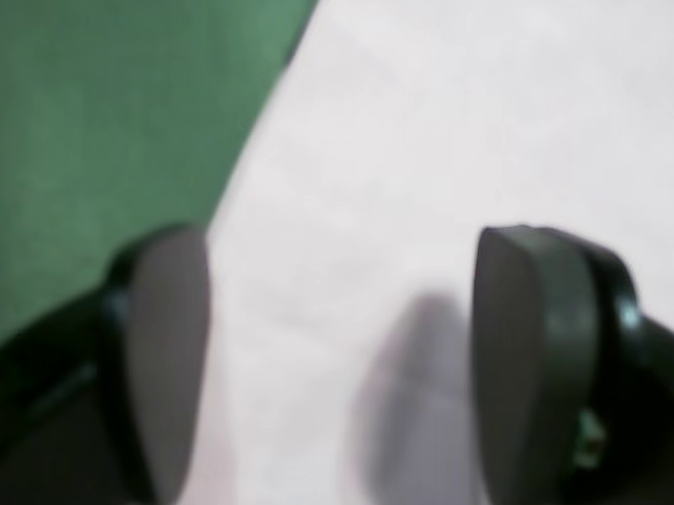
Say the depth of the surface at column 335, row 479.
About 4.7 inches.
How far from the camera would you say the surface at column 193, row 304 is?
I'd say 4.1 inches.
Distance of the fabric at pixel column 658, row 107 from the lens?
Depth: 5.5 inches.
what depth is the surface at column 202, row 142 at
5.2 inches.
